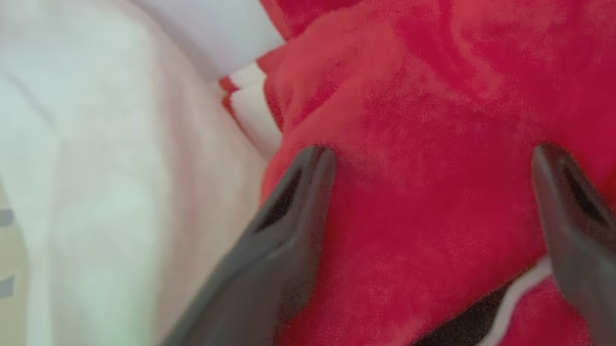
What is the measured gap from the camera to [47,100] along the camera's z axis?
0.513 feet

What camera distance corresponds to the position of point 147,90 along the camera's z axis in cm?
15.3

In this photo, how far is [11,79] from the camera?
6.18 inches

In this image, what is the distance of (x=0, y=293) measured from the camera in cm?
15.5

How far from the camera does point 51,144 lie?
0.502 feet

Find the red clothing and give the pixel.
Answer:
(482, 37)

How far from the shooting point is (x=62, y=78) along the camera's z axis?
0.157 metres

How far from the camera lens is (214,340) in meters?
0.071

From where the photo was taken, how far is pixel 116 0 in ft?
0.534
